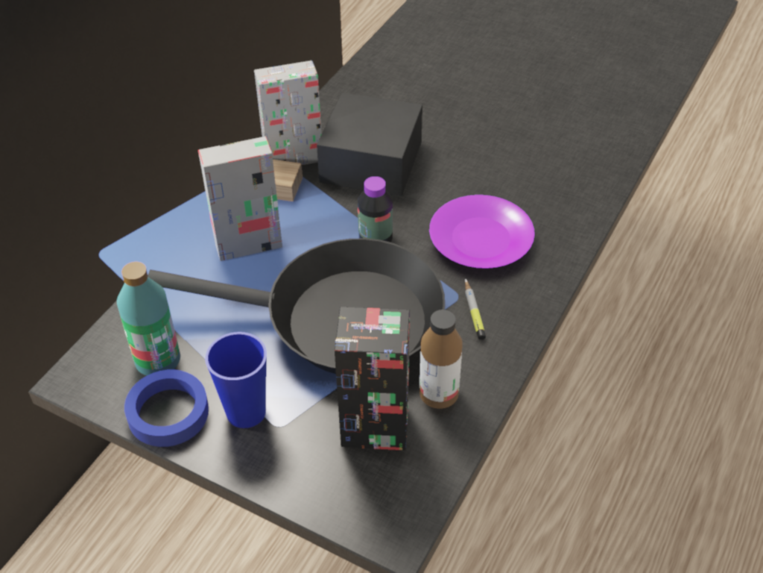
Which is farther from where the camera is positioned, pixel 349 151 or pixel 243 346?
pixel 349 151

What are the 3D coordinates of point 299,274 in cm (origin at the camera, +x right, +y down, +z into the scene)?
(-11.7, -1.6, 144.0)

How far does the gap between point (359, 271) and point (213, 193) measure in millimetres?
238

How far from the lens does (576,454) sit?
7.223 ft

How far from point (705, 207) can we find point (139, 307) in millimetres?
1892

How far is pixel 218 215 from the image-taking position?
143.1 centimetres

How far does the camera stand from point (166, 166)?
2.050m

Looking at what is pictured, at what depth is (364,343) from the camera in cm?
114.1

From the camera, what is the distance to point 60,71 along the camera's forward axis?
1678 mm

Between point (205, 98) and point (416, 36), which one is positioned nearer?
point (416, 36)

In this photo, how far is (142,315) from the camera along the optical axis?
1265 mm

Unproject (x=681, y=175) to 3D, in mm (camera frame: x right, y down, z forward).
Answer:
(832, -307, 2819)

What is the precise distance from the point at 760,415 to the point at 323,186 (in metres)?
1.228

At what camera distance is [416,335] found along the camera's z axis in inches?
54.77

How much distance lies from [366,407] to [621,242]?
159.3 centimetres

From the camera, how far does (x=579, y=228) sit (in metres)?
1.538

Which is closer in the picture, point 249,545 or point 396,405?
point 396,405
